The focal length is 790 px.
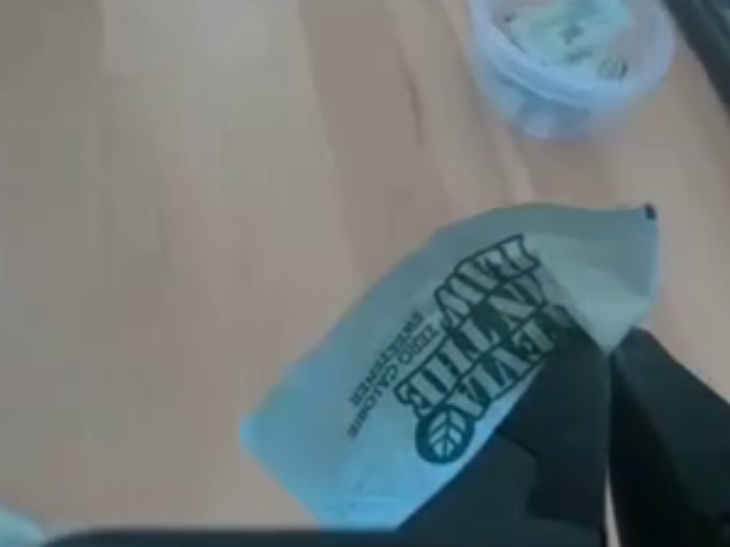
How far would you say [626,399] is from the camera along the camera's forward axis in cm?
8.4

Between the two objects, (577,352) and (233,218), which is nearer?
(577,352)

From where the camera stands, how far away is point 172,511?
0.900 ft

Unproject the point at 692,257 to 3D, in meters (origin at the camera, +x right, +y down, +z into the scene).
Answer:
(0.161, -0.008, 0.371)

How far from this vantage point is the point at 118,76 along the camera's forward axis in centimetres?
37.6

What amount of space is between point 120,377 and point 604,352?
0.756 feet

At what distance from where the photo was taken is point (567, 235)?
107 millimetres

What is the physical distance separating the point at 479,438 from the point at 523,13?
33.4 centimetres

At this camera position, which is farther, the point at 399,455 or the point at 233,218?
the point at 233,218

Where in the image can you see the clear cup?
(565, 25)

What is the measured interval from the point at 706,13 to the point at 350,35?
232mm

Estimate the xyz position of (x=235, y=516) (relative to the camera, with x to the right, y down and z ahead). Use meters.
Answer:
(-0.041, 0.080, 0.275)

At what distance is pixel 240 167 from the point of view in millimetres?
358

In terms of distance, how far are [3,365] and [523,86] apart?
242mm

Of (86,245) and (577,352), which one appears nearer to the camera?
(577,352)

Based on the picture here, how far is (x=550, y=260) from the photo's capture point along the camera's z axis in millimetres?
106

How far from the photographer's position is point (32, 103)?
14.18 inches

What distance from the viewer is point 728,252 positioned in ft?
1.237
